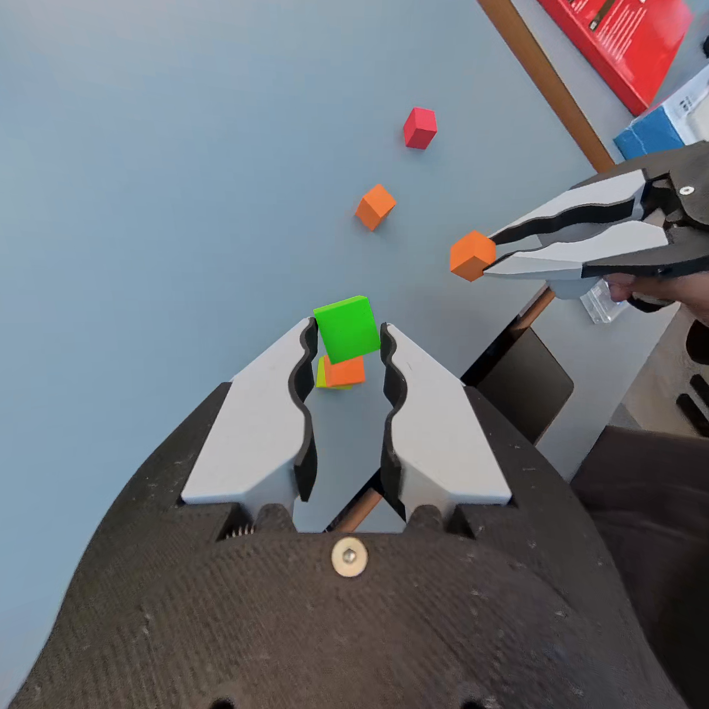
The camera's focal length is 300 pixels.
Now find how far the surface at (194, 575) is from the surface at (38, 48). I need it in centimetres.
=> 40
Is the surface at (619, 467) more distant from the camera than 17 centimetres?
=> Yes
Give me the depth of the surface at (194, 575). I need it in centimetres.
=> 5
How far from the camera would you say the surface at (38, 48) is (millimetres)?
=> 235
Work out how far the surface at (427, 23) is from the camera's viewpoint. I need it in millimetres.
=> 368
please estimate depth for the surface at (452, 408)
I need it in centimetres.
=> 9
